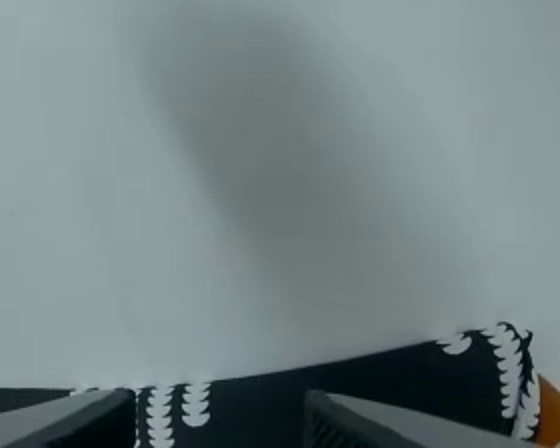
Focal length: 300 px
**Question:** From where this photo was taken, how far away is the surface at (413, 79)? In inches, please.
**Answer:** 15

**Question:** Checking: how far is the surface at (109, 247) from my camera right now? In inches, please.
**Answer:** 17

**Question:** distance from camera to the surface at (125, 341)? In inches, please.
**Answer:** 18

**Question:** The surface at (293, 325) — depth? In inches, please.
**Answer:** 17

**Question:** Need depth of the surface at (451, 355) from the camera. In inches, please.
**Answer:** 16

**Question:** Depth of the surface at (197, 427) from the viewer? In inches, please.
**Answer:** 16

